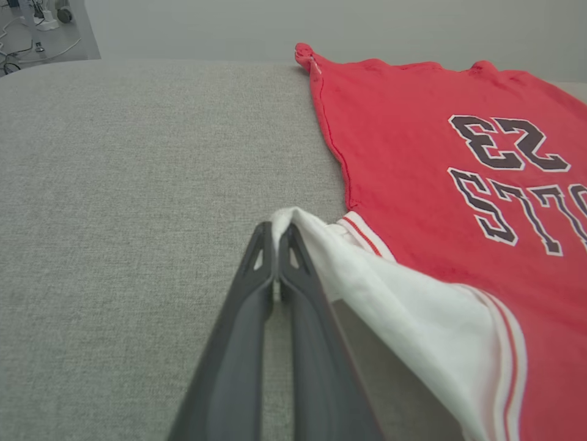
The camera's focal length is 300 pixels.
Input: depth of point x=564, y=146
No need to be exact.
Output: 30 cm
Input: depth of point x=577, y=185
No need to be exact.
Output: 26 cm
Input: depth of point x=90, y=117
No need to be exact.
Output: 25 cm
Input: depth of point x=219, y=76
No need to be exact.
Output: 33 cm
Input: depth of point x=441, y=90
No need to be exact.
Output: 35 cm
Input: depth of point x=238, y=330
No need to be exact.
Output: 7 cm
